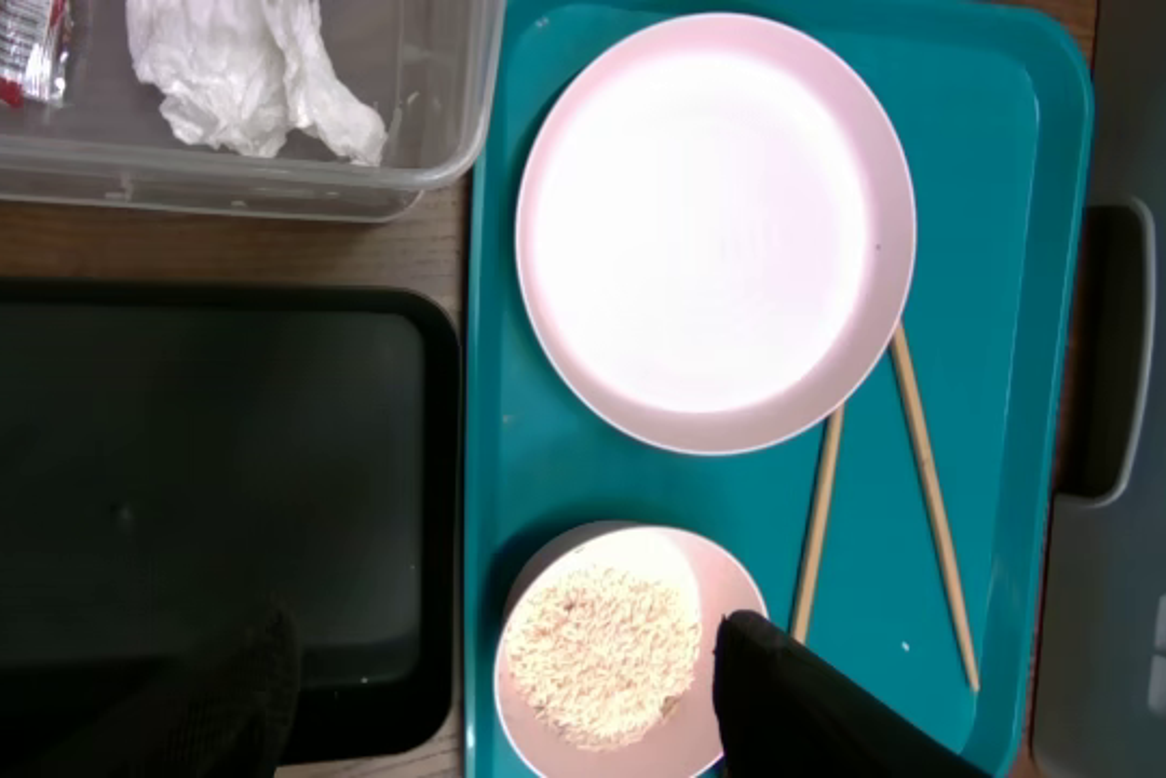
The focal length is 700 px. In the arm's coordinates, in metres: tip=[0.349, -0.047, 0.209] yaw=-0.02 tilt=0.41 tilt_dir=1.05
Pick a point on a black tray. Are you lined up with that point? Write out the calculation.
Black tray: at (126, 457)
Where the gripper would land: (406, 420)
Gap right in the image ~ -0.114 m
Gap up in the image ~ -0.012 m
Image right, in the arm's axes = (cos(yaw), sin(yaw)) = (cos(-0.02), sin(-0.02)) = (1.000, -0.020)
Image up, in the arm's axes = (-sin(yaw), cos(yaw)) = (0.020, 1.000)
Move = gap right * image right + gap up * image up = -0.114 * (1.000, -0.020) + (-0.012) * (0.020, 1.000) = (-0.114, -0.010) m
Goal = tip + move = (0.349, -0.047) + (-0.114, -0.010) = (0.235, -0.057) m
Distance to move = sqrt((-0.114)**2 + (-0.010)**2) = 0.114 m
Lined up (within 0.02 m)? 0.114 >= 0.02, so no
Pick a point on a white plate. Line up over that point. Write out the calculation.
White plate: at (715, 206)
Where the gripper would land: (406, 420)
Gap right in the image ~ 0.138 m
Gap up in the image ~ 0.096 m
Image right, in the arm's axes = (cos(yaw), sin(yaw)) = (cos(-0.02), sin(-0.02)) = (1.000, -0.020)
Image up, in the arm's axes = (-sin(yaw), cos(yaw)) = (0.020, 1.000)
Move = gap right * image right + gap up * image up = 0.138 * (1.000, -0.020) + 0.096 * (0.020, 1.000) = (0.140, 0.093) m
Goal = tip + move = (0.349, -0.047) + (0.140, 0.093) = (0.489, 0.046) m
Distance to move = sqrt(0.140**2 + 0.093**2) = 0.168 m
Lined up already (within 0.02 m)? 0.168 >= 0.02, so no
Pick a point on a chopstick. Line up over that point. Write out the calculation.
Chopstick: at (912, 403)
Where the gripper would land: (406, 420)
Gap right in the image ~ 0.249 m
Gap up in the image ~ 0.005 m
Image right, in the arm's axes = (cos(yaw), sin(yaw)) = (cos(-0.02), sin(-0.02)) = (1.000, -0.020)
Image up, in the arm's axes = (-sin(yaw), cos(yaw)) = (0.020, 1.000)
Move = gap right * image right + gap up * image up = 0.249 * (1.000, -0.020) + 0.005 * (0.020, 1.000) = (0.249, 0.000) m
Goal = tip + move = (0.349, -0.047) + (0.249, 0.000) = (0.598, -0.047) m
Distance to move = sqrt(0.249**2 + 0.000**2) = 0.249 m
Lined up already (within 0.02 m)? 0.249 >= 0.02, so no
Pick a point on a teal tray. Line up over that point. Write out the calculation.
Teal tray: at (974, 72)
Where the gripper would land: (406, 420)
Gap right in the image ~ 0.277 m
Gap up in the image ~ 0.168 m
Image right, in the arm's axes = (cos(yaw), sin(yaw)) = (cos(-0.02), sin(-0.02)) = (1.000, -0.020)
Image up, in the arm's axes = (-sin(yaw), cos(yaw)) = (0.020, 1.000)
Move = gap right * image right + gap up * image up = 0.277 * (1.000, -0.020) + 0.168 * (0.020, 1.000) = (0.280, 0.162) m
Goal = tip + move = (0.349, -0.047) + (0.280, 0.162) = (0.629, 0.115) m
Distance to move = sqrt(0.280**2 + 0.162**2) = 0.323 m
Lined up already (within 0.02 m)? 0.323 >= 0.02, so no
